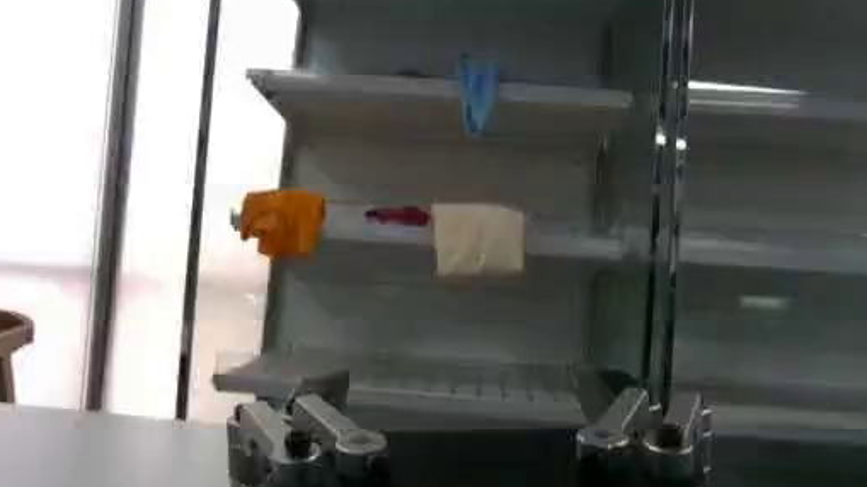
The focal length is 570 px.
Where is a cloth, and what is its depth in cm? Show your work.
Location: (476, 229)
Edge pixels: (433, 240), (523, 240)
Apparent size = 523 - 433 = 90 px
Physical size ≈ 19.6 cm
Depth = focal length × physical size / apparent size = 570 × 19.6 / 90 = 124.1 cm
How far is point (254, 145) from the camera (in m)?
1.857
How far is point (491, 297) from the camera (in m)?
1.588
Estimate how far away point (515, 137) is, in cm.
155.5
